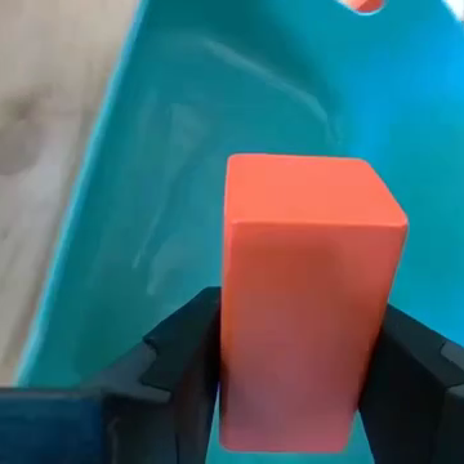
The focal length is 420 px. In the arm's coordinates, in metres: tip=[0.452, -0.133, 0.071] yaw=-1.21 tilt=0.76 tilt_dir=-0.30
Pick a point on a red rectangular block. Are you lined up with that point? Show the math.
Red rectangular block: at (308, 299)
Going straight down, the gripper lands at: (176, 317)
Offset right in the picture ≈ -0.017 m, ignoring height (the point only appears right of the landing spot because of the viewpoint)
Offset up in the picture ≈ 0.000 m
Picture right, in the arm's axes = (cos(yaw), sin(yaw)) = (cos(-1.21), sin(-1.21)) = (0.353, -0.936)
Picture up, in the arm's axes = (-sin(yaw), cos(yaw)) = (0.936, 0.353)
Move = offset right × picture right + offset up × picture up = -0.017 × (0.353, -0.936) + 0.000 × (0.936, 0.353) = (-0.006, 0.016) m
Goal = tip + move = (0.452, -0.133) + (-0.006, 0.016) = (0.446, -0.117) m
Distance to move = √((-0.006)² + 0.016²) = 0.017 m
Lined up (within 0.02 m)? 0.017 < 0.02, so yes
